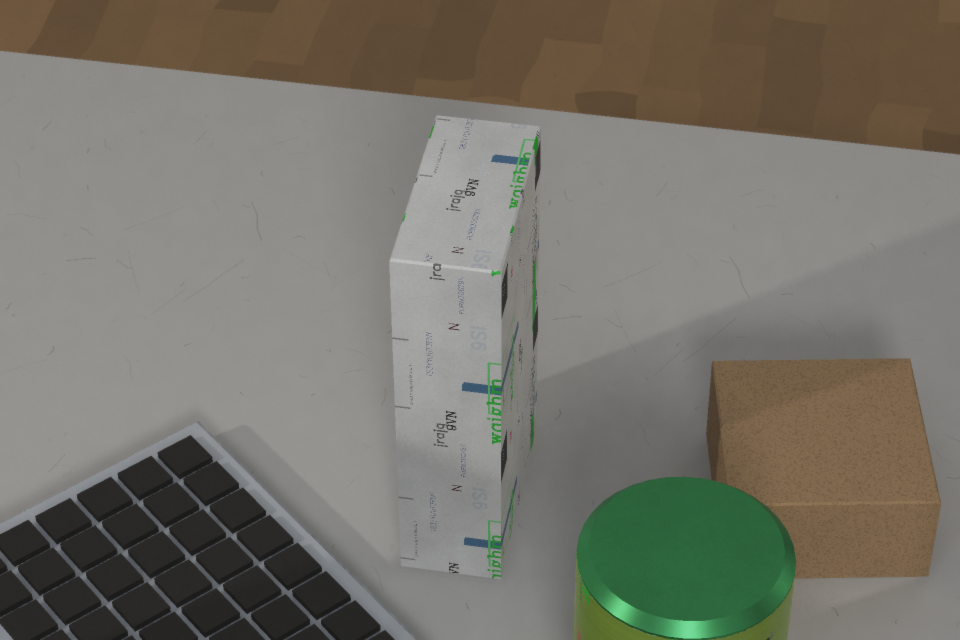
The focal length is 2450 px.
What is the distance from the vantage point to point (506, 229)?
0.870 meters

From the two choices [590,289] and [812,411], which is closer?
[812,411]

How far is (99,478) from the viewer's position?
0.983 metres

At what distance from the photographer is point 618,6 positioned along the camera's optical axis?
2447 millimetres

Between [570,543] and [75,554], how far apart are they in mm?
195

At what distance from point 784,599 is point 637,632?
0.051 metres

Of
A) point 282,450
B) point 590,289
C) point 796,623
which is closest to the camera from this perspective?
point 796,623

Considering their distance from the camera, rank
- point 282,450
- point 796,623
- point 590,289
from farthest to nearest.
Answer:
point 590,289 → point 282,450 → point 796,623

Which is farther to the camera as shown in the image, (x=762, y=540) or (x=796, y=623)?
(x=796, y=623)

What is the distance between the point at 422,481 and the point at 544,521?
74mm

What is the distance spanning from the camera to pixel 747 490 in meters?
0.936

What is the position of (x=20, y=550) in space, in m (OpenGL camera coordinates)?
(-0.179, -0.090, -0.950)

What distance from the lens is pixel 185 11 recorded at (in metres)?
2.444

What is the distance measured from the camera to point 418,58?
2.383m

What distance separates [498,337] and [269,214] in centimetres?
28.1

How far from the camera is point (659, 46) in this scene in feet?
7.860

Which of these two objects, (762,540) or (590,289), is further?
(590,289)

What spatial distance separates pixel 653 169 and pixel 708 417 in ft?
0.597

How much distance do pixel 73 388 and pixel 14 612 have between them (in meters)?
0.142

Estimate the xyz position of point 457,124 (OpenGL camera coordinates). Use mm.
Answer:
(-8, 73, -916)

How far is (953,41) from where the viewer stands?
2.400m

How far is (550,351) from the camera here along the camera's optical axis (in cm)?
105.9

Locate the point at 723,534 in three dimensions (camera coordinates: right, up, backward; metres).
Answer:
(0.082, -0.073, -0.828)
